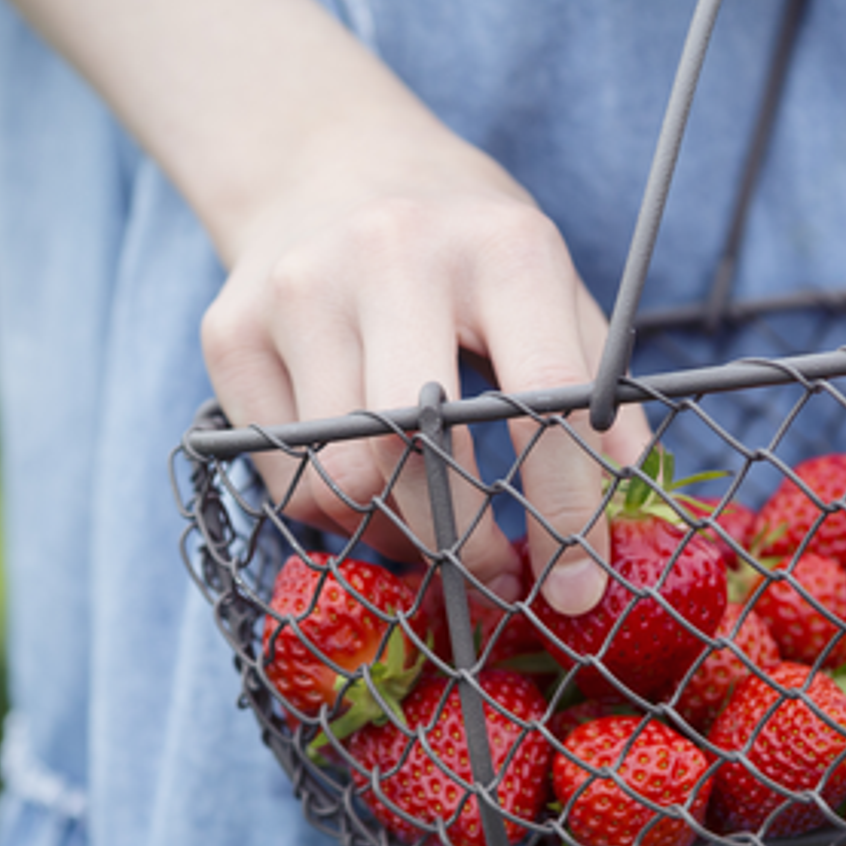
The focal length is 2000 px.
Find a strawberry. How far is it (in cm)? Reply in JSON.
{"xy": [642, 600], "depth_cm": 36.9}
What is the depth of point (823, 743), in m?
0.366
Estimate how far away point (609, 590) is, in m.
0.377
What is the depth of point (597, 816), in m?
0.374
